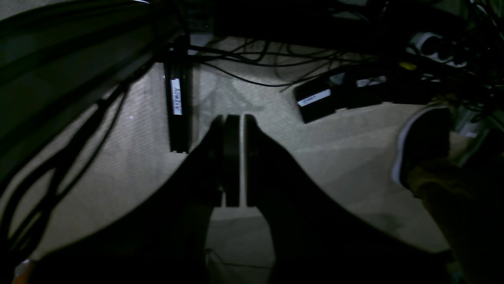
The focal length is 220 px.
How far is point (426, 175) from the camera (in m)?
0.612
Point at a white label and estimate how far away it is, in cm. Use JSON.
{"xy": [177, 97], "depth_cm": 52.5}
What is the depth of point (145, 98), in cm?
57.3
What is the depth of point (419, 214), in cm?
84.2
